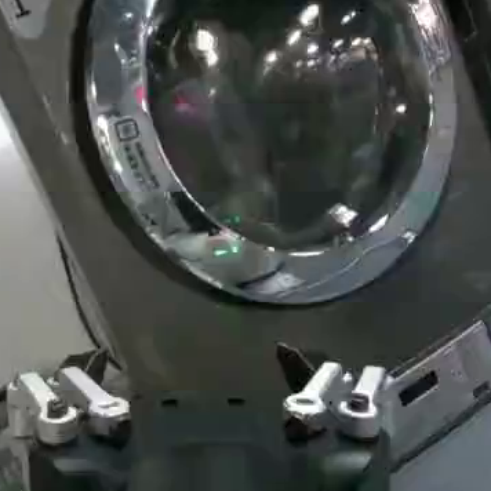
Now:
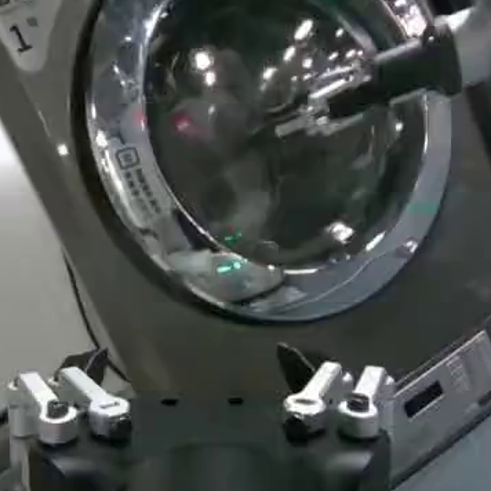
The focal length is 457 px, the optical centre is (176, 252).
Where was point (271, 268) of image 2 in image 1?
[271, 250]
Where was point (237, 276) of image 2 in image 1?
[236, 259]
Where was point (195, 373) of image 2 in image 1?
[191, 357]
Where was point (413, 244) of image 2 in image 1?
[411, 236]
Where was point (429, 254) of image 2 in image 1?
[428, 246]
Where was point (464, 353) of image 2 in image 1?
[460, 344]
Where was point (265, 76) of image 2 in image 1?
[268, 60]
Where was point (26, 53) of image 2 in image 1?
[24, 18]
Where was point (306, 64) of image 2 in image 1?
[311, 49]
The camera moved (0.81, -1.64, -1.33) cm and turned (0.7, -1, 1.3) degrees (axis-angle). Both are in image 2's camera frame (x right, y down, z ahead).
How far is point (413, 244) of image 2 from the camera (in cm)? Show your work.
Match in image 1: (411, 236)
Lens distortion: small
Corrected for the turn = (411, 236) rotated by (-0.7, 1, -1.3) degrees = (421, 236)
Parallax in x = 421 - 413 = 8 px, too small to triangulate
Estimated depth ≈ 63.9 cm
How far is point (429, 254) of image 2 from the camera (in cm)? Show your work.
Match in image 1: (428, 246)
Lens distortion: small
Corrected for the turn = (428, 246) rotated by (-0.7, 1, -1.3) degrees = (438, 246)
Parallax in x = 438 - 429 = 9 px, too small to triangulate
Estimated depth ≈ 68.0 cm
